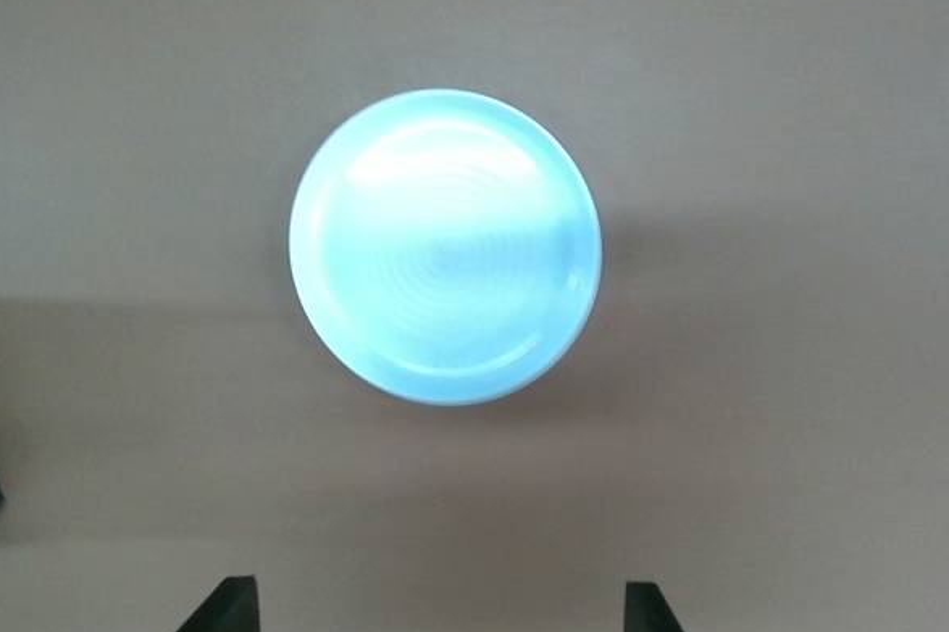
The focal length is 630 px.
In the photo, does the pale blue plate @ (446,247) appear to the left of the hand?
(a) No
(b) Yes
b
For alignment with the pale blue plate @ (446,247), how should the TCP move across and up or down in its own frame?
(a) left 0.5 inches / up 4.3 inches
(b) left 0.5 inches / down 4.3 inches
a
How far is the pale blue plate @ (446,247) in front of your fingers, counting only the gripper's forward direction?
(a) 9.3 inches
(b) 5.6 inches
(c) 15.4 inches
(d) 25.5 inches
a
